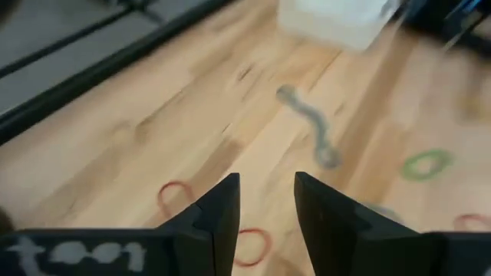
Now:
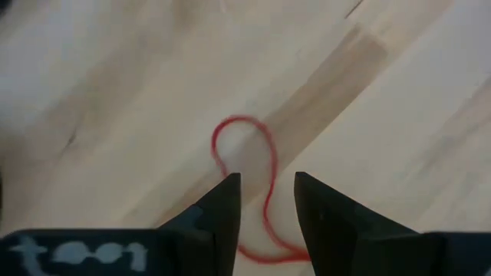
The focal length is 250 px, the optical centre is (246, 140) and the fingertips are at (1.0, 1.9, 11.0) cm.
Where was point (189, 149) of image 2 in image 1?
[145, 202]
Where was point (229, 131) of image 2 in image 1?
[168, 190]
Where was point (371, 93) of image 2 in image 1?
[236, 165]
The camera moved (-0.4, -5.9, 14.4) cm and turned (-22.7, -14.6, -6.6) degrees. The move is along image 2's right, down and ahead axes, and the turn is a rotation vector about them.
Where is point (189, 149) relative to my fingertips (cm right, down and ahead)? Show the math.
Match in image 1: (145, 202)
Lens distortion: small
Without the rotation = (145, 202) rotated by (22.7, 14.6, 6.6) degrees = (214, 93)
Disparity in y = 93 - 149 = -56 px
Pixels from centre = 93 - 140 = -47 px
Depth = (focal length * move down - pixels from centre * move ahead) / disparity = (250 * (-5.9) - (-47) * 14.4) / (-56) = (-1475 - (-676.8)) / (-56) = -798.2 / (-56) = 14.3 cm
Right of the camera = (x - centre x) * depth / focal length = (189 - 246) * 14.3 / 250 = -3.3 cm
Down from the camera = (y - centre y) * depth / focal length = (149 - 140) * 14.3 / 250 = 0.5 cm
From the fingertips = (right, down, depth) - fingertips = (-3.3, 0.5, 14.3) - (1.0, 1.9, 11.0) = (-4.3, -1.4, 3.3) cm
Between the fingers? no
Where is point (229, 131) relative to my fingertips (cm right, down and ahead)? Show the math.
Match in image 1: (168, 190)
Lens distortion: small
Without the rotation = (168, 190) rotated by (22.7, 14.6, 6.6) degrees = (235, 84)
Disparity in y = 84 - 131 = -47 px
Pixels from centre = 84 - 140 = -56 px
Depth = (focal length * move down - pixels from centre * move ahead) / disparity = (250 * (-5.9) - (-56) * 14.4) / (-47) = (-1475 - (-806.4)) / (-47) = -668.6 / (-47) = 14.2 cm
Right of the camera = (x - centre x) * depth / focal length = (229 - 246) * 14.2 / 250 = -1.0 cm
Down from the camera = (y - centre y) * depth / focal length = (131 - 140) * 14.2 / 250 = -0.5 cm
From the fingertips = (right, down, depth) - fingertips = (-1.0, -0.5, 14.2) - (1.0, 1.9, 11.0) = (-2.0, -2.4, 3.2) cm
Between the fingers? no
